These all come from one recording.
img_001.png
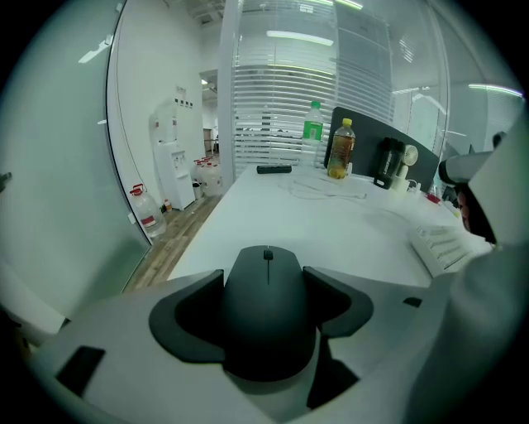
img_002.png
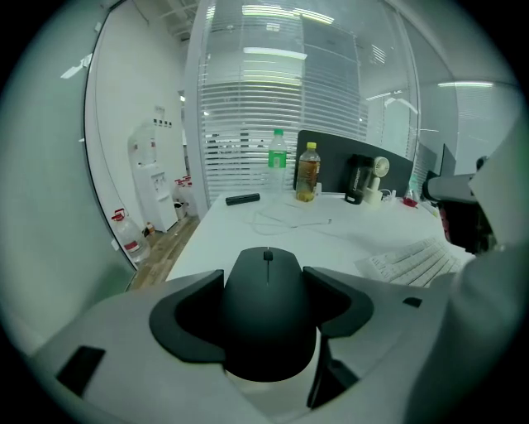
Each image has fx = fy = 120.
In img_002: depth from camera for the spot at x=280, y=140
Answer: Approximately 36.5 cm.
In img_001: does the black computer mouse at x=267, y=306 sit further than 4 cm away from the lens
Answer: Yes
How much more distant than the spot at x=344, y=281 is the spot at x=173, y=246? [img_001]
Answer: That's about 92.3 cm.
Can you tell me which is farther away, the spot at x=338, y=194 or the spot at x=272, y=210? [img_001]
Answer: My answer is the spot at x=338, y=194.
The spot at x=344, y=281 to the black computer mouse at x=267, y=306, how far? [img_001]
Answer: Roughly 5.1 cm.
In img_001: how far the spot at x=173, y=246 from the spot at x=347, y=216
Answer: Estimated: 129.8 cm.
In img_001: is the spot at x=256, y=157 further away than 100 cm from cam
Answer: No
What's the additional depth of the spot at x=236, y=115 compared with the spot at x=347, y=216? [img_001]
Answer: My estimate is 21.1 cm.
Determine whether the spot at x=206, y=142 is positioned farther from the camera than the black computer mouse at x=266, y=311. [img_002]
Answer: Yes
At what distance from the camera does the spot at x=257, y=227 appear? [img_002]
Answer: Looks like 29.6 cm.
